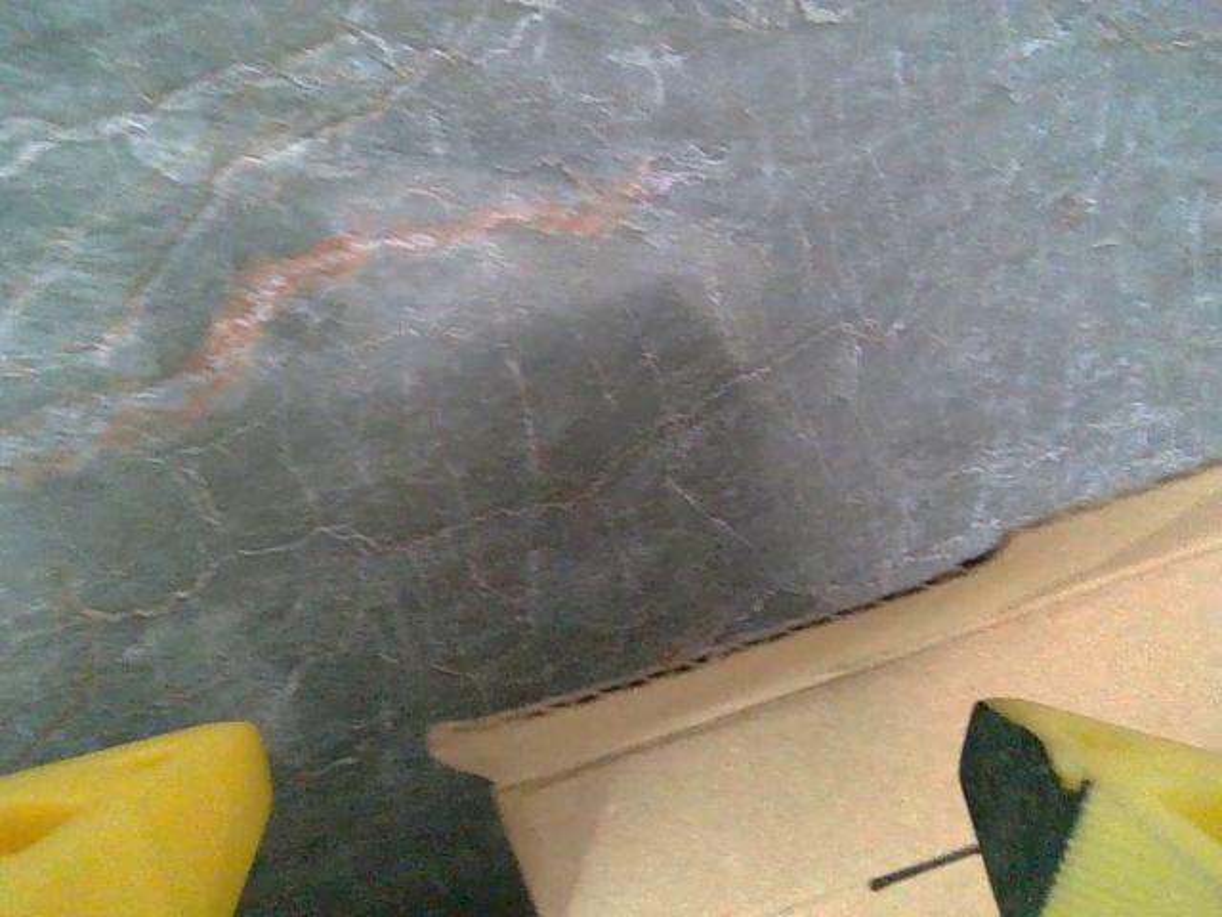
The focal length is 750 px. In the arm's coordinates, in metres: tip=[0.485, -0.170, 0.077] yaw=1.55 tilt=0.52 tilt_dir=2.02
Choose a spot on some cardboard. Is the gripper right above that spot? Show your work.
Cardboard: at (774, 774)
Where the gripper would land: (474, 582)
Offset right in the image ~ 0.070 m
Offset up in the image ~ -0.064 m
Image right, in the arm's axes = (cos(yaw), sin(yaw)) = (cos(1.55), sin(1.55)) = (0.021, 1.000)
Image up, in the arm's axes = (-sin(yaw), cos(yaw)) = (-1.000, 0.021)
Move = offset right * image right + offset up * image up = 0.070 * (0.021, 1.000) + (-0.064) * (-1.000, 0.021) = (0.065, 0.069) m
Goal = tip + move = (0.485, -0.170) + (0.065, 0.069) = (0.550, -0.101) m
Distance to move = sqrt(0.065**2 + 0.069**2) = 0.095 m
Lined up (within 0.02 m)? 0.095 >= 0.02, so no
